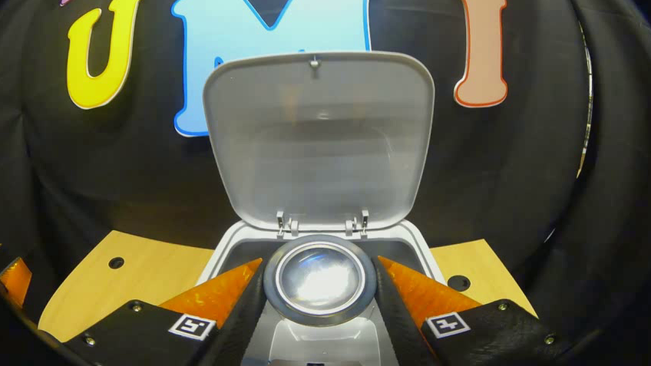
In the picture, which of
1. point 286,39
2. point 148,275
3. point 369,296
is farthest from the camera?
point 148,275

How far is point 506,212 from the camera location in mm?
514

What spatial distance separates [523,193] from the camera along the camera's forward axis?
0.479 meters

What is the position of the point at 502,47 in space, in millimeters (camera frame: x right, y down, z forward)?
(345, -278, 305)

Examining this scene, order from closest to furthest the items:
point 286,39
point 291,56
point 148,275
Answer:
point 291,56 < point 286,39 < point 148,275

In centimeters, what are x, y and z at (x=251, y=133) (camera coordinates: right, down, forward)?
(-6.3, -4.6, 19.7)

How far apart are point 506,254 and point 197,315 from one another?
2.602 ft

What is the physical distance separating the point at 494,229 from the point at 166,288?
82.9 centimetres

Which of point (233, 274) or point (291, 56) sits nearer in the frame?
point (233, 274)

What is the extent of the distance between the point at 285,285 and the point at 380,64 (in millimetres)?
176

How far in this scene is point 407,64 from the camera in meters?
0.158

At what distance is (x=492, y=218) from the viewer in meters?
0.527

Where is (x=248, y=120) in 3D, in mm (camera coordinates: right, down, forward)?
(-64, -57, 189)

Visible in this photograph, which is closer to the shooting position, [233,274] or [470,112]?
[233,274]

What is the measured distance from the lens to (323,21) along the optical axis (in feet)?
0.934

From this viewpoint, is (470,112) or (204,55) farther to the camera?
(470,112)

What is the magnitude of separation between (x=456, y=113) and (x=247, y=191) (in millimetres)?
372

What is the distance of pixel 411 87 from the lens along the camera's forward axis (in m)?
0.169

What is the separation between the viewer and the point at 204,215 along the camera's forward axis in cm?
47.5

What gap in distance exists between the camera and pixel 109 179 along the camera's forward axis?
42.2 cm

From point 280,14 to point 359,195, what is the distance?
0.313 meters

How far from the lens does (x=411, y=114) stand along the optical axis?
18.4 cm

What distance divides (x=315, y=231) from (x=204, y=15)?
0.398 meters
